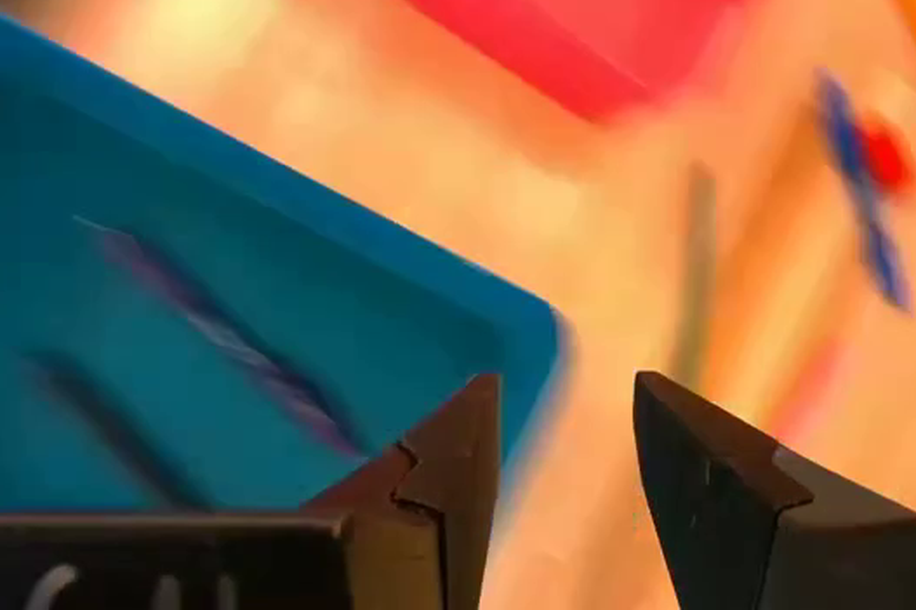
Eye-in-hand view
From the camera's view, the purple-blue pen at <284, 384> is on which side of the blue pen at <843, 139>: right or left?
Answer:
left
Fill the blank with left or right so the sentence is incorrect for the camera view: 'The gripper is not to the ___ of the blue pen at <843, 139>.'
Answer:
left
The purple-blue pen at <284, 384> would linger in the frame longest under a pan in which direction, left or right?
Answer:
left
